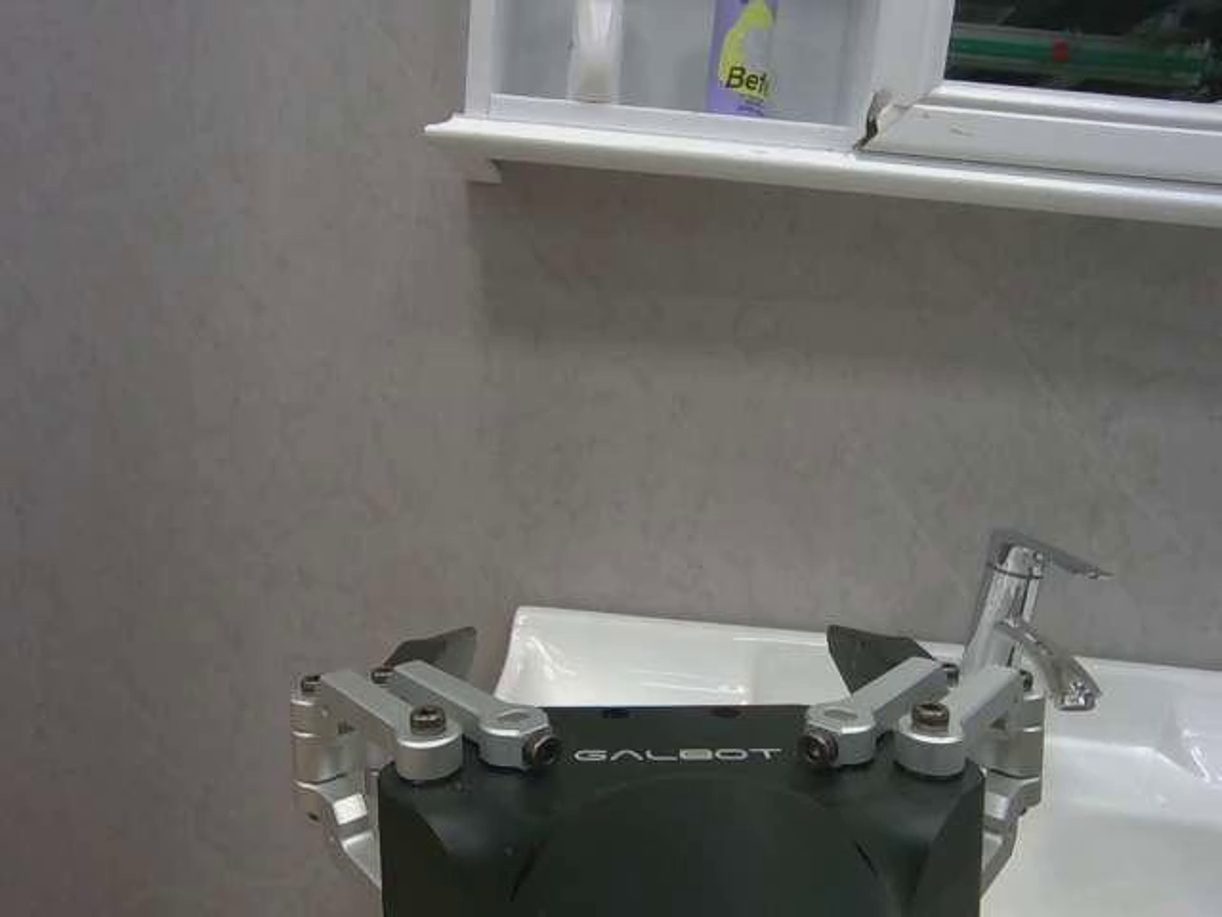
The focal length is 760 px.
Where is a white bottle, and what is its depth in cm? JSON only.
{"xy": [596, 42], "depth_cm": 51.1}
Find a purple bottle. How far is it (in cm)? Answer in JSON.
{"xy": [749, 46], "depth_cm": 52.4}
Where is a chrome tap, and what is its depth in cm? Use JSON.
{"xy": [1022, 612], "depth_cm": 57.5}
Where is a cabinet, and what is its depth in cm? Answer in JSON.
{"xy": [669, 151], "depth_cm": 50.0}
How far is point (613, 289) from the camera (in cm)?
63.3
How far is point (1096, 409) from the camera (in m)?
0.641
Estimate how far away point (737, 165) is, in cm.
50.4
